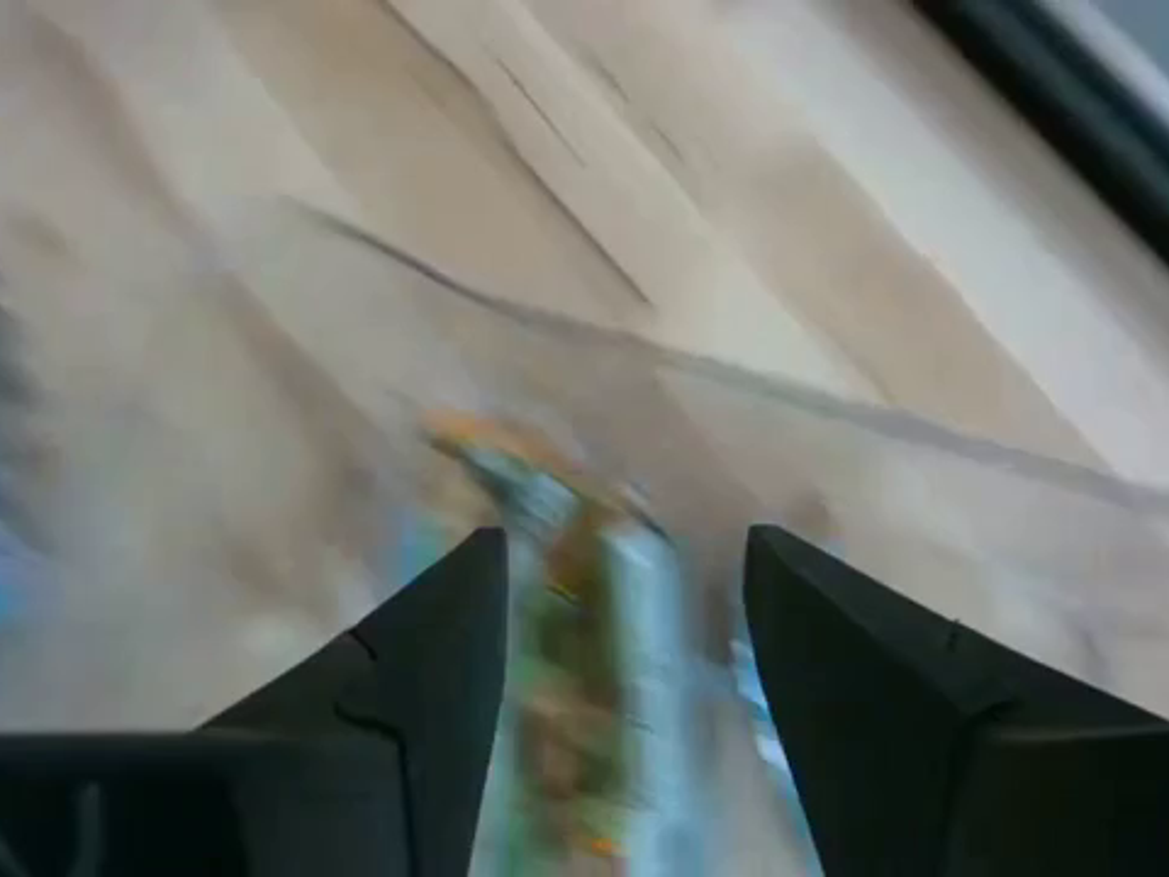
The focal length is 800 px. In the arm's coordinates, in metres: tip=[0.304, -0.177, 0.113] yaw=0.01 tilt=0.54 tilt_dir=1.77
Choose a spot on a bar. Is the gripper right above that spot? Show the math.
Bar: at (610, 637)
Where the gripper would land: (653, 569)
Gap right in the image ~ -0.011 m
Gap up in the image ~ -0.018 m
Image right, in the arm's axes = (cos(yaw), sin(yaw)) = (cos(0.01), sin(0.01)) = (1.000, 0.010)
Image up, in the arm's axes = (-sin(yaw), cos(yaw)) = (-0.010, 1.000)
Move = gap right * image right + gap up * image up = -0.011 * (1.000, 0.010) + (-0.018) * (-0.010, 1.000) = (-0.011, -0.018) m
Target = tip + move = (0.304, -0.177) + (-0.011, -0.018) = (0.293, -0.195) m
Length of the move = sqrt((-0.011)**2 + (-0.018)**2) = 0.021 m
Lined up (within 0.02 m)? 0.021 >= 0.02, so no
